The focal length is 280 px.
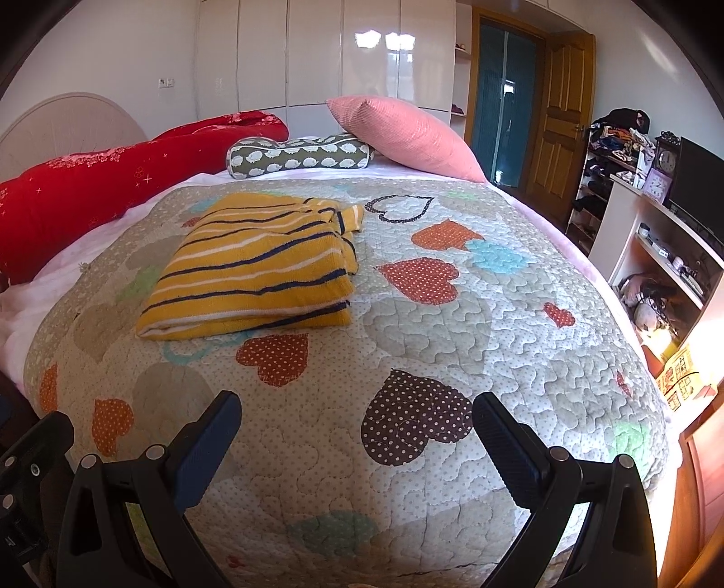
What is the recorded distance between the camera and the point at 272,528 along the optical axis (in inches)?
4.87

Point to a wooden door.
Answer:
[561,118]

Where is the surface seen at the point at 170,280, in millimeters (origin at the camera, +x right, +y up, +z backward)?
(-182, 30, -228)

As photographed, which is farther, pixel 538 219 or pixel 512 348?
pixel 538 219

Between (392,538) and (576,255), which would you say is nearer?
(392,538)

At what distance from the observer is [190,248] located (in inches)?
9.86

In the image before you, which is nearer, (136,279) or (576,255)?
(136,279)

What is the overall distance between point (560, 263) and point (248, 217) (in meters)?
0.450

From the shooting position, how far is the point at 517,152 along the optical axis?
2.450 m

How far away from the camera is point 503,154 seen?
2.509 meters

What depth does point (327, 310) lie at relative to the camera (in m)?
0.229

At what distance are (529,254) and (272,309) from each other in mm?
366

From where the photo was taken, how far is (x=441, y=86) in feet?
5.112

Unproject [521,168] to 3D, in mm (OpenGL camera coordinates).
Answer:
(1955, 1703, -2563)

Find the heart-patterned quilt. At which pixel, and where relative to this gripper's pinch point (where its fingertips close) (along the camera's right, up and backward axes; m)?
(475, 344), offset (0.105, 0.007, -0.101)

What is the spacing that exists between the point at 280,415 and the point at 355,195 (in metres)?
0.442

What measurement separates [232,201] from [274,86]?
2.094 metres

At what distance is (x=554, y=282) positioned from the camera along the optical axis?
30.1 centimetres

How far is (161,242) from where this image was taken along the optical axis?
1.272ft
